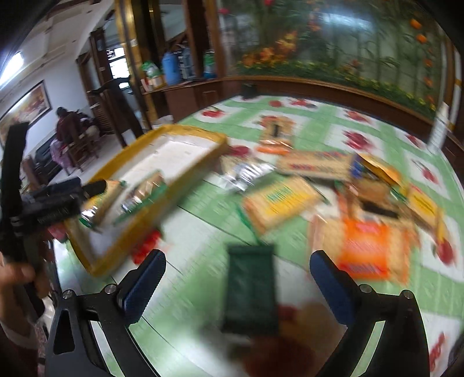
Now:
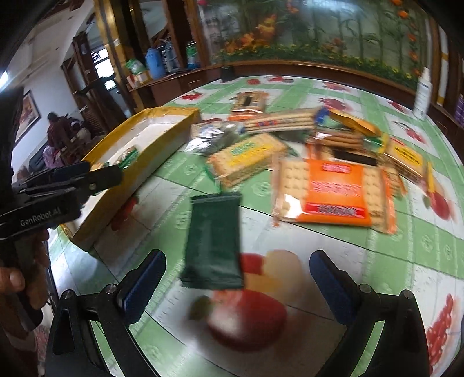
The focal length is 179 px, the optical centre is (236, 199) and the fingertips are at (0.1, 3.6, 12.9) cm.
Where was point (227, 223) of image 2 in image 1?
[266, 276]
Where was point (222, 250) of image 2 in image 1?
[261, 302]
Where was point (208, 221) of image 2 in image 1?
[246, 273]
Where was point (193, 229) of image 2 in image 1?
[232, 280]
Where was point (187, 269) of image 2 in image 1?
[226, 319]
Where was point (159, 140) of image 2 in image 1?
[187, 172]
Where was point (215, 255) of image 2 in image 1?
[254, 307]
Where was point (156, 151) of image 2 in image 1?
[182, 182]
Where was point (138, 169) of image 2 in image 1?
[163, 202]
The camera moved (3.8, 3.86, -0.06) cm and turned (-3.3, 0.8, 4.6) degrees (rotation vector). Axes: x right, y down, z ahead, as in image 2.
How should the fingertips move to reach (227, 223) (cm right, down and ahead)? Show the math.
Match in image 1: (266, 276)
Lens distortion: small
Corrected for the turn = (266, 276) rotated by (3.3, -0.8, -4.6) degrees = (268, 261)
Parallax in x = 268 − 227 = 41 px
Pixels from centre = 268 − 236 = 32 px
Depth = (focal length × move right − pixels from centre × move ahead) ÷ parallax = (179 × 3.8 − 32 × (-0.06)) ÷ 41 = (680.2 − (-1.92)) ÷ 41 = 682.12 ÷ 41 = 16.6 cm
Right of the camera = (x − centre x) × depth ÷ focal length = (227 − 236) × 16.6 ÷ 179 = -0.8 cm
Down from the camera = (y − centre y) × depth ÷ focal length = (223 − 199) × 16.6 ÷ 179 = 2.2 cm
From the fingertips = (right, down, depth) − fingertips = (-0.8, 2.2, 16.6) − (0.1, 3.6, 12.9) = (-0.9, -1.4, 3.7) cm
Would closing now pinch that exact spot? no
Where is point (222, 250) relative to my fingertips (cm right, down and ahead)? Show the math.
Match in image 1: (261, 302)
Lens distortion: too large to triangulate
Depth ≈ 14.0 cm
Right of the camera = (x − centre x) × depth ÷ focal length = (222 − 236) × 14.0 ÷ 179 = -1.1 cm
Down from the camera = (y − centre y) × depth ÷ focal length = (250 − 199) × 14.0 ÷ 179 = 4.0 cm
From the fingertips = (right, down, depth) − fingertips = (-1.1, 4.0, 14.0) − (0.1, 3.6, 12.9) = (-1.2, 0.4, 1.1) cm
Would closing now pinch that exact spot? maybe
